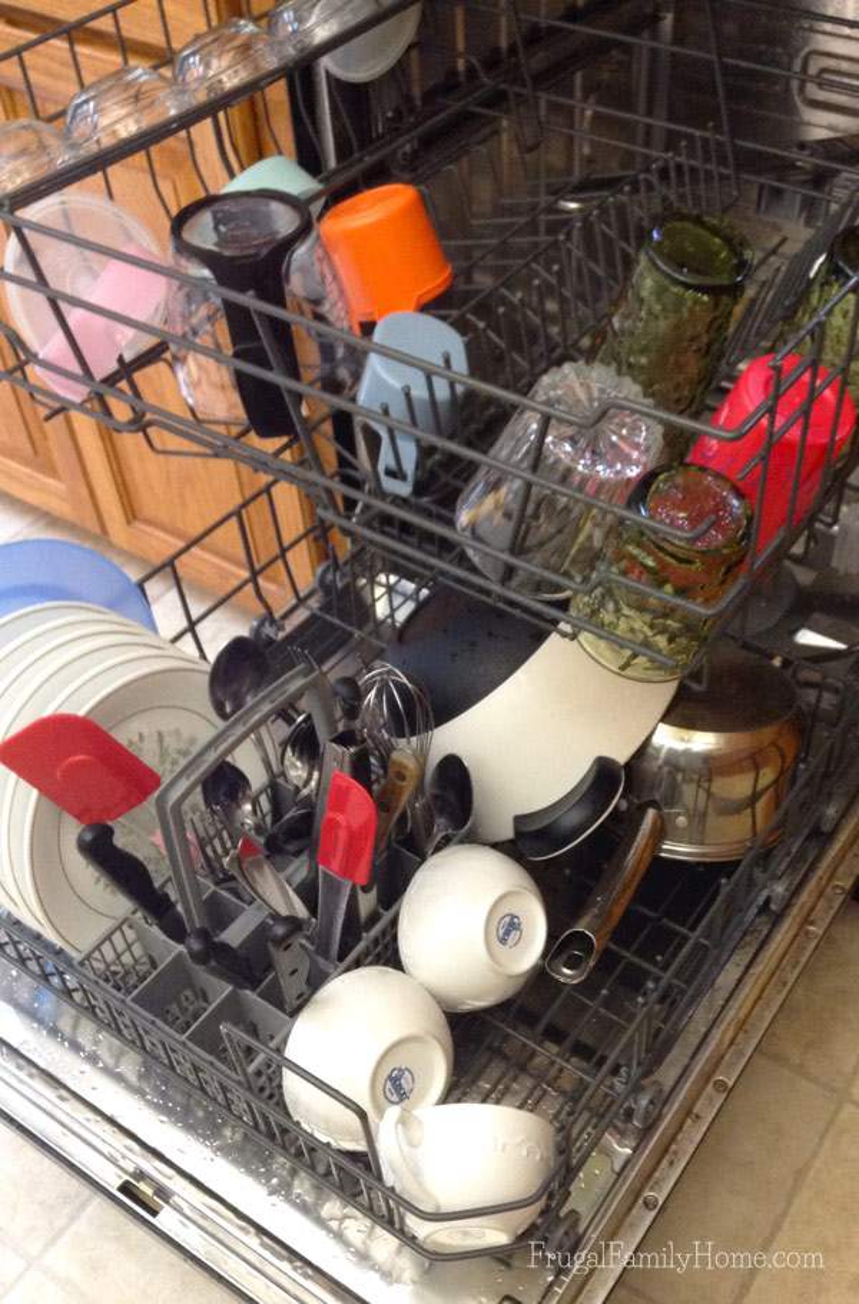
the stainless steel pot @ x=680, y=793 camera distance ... 1.58 m
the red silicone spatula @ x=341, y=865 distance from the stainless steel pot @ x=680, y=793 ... 0.32 m
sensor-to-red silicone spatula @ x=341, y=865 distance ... 1.41 m
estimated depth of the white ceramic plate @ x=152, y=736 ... 1.60 m
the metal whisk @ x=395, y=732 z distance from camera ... 1.55 m
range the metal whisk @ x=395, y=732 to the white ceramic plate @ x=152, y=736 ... 0.20 m
